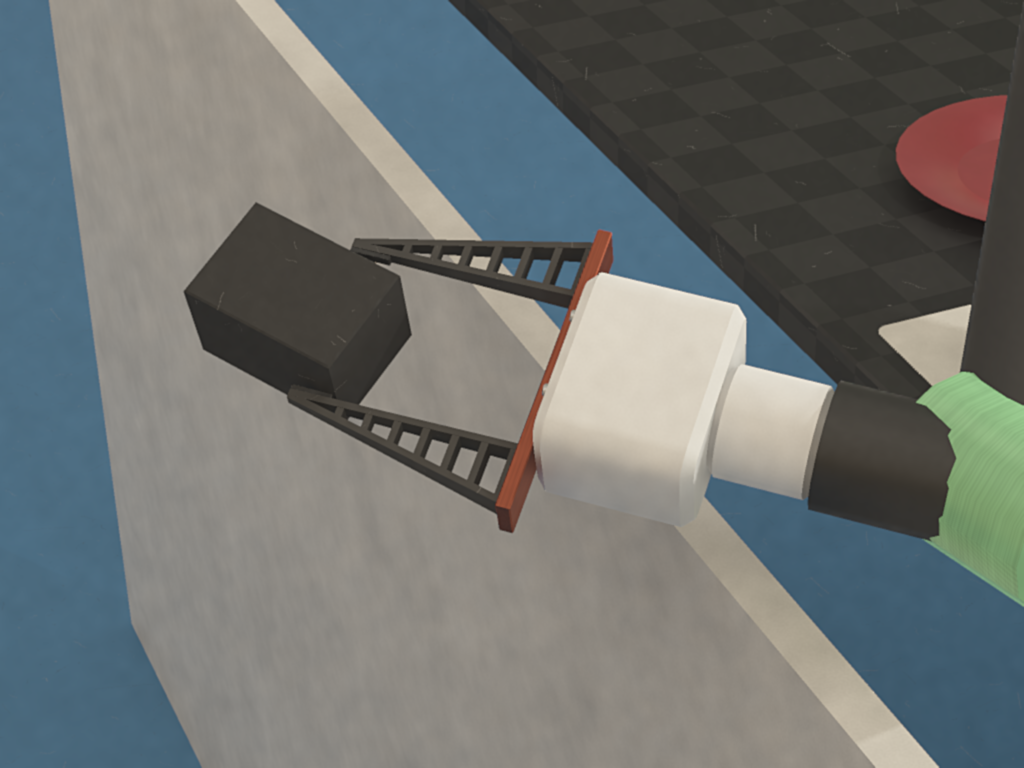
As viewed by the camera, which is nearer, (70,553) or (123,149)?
(123,149)

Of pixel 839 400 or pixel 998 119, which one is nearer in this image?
pixel 839 400

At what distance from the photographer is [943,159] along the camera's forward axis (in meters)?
1.71

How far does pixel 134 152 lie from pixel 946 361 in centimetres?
62.9

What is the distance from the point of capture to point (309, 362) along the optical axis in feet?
3.10

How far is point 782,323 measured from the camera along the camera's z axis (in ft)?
5.21

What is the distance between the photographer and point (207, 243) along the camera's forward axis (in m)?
1.64

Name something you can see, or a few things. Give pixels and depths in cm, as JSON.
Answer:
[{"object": "box", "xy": [298, 308], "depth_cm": 95.2}]

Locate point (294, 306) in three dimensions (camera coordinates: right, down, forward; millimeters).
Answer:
(-84, -30, 953)

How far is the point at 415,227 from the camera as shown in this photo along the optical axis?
3.986 feet

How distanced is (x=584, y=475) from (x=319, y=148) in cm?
46.3

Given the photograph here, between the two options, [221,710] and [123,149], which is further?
[221,710]

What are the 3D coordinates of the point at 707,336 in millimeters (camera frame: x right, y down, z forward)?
(73, -18, 929)

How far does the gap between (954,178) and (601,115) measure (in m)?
0.27

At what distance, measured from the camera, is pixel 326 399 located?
0.95 metres

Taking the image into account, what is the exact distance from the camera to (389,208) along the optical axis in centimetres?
124.8

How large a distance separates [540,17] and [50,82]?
4.864 feet

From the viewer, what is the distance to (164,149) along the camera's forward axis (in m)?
1.70
